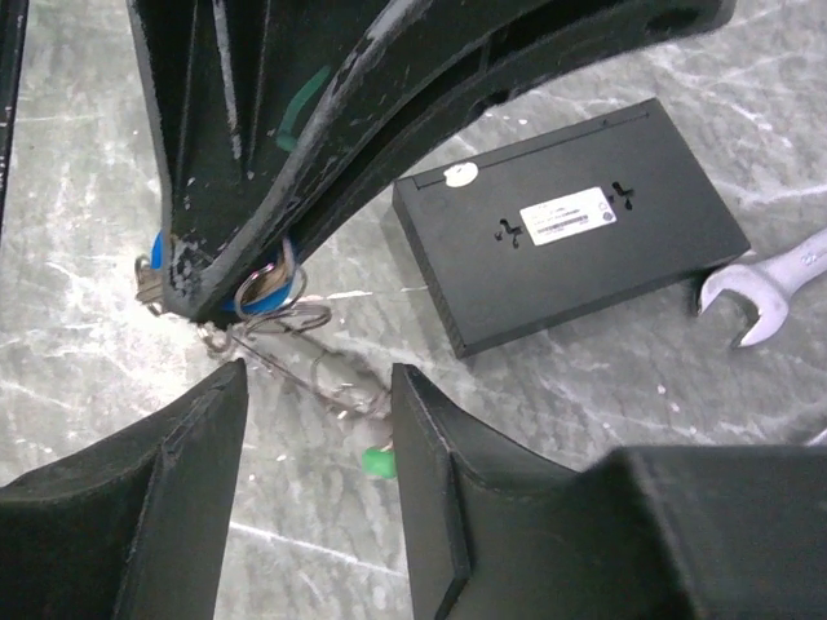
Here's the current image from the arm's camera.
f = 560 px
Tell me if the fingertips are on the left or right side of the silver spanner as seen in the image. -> left
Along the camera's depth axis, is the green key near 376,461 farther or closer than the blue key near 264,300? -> farther
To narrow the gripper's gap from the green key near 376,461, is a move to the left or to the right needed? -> right
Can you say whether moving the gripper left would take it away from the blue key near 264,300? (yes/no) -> no
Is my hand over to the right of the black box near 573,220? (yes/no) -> no
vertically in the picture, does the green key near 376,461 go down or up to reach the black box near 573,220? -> up
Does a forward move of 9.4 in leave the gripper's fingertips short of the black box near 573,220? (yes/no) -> no
